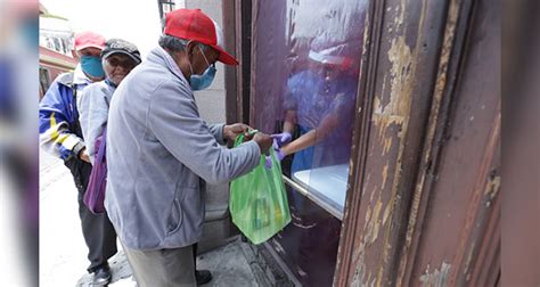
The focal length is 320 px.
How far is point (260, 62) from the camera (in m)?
1.65
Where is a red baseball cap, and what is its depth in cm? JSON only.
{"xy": [197, 31], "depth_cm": 113.2}
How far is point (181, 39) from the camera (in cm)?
113.7
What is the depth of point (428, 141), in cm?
60.7
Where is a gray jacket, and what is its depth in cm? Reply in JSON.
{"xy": [164, 157], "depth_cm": 111.6}
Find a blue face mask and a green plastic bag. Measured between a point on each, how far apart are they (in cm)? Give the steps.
Blue face mask: pixel (203, 78), depth ≈ 125.8 cm
Green plastic bag: pixel (260, 201), depth ≈ 134.1 cm
Difference across the image ≈ 54.1 cm
Depth difference = 134.1 − 125.8 = 8.3 cm
Total distance = √(difference across the image² + depth difference²) = √(54.1² + 8.3²) = 54.7 cm
